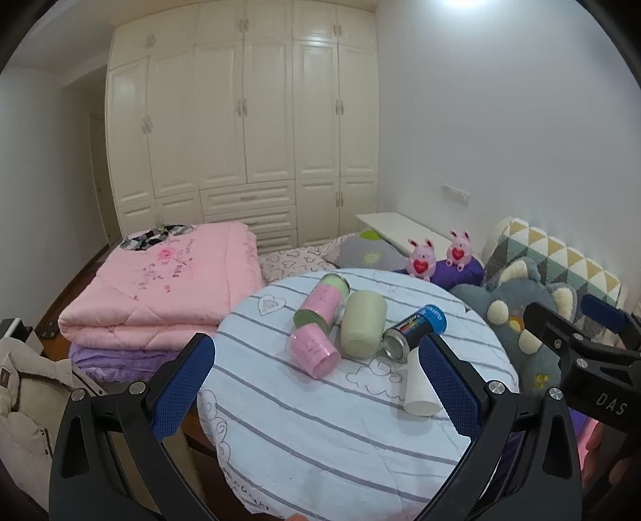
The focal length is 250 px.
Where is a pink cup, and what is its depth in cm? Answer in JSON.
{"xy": [315, 353], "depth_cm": 34.1}
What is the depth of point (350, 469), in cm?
21.7
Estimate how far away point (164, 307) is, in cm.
75.2
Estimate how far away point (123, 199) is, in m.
1.551
